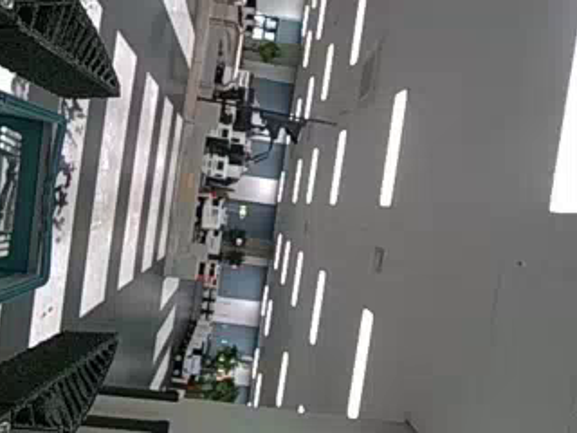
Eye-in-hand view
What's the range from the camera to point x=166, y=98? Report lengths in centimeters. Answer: 483.1 cm
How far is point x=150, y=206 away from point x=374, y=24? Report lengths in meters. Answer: 4.197 m
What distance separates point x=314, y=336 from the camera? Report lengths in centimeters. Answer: 663.1 cm
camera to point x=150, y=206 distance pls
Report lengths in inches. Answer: 190.8 in
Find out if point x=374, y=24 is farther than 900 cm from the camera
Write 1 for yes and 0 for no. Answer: 0
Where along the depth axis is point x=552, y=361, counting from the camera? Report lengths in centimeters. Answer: 191.1 cm
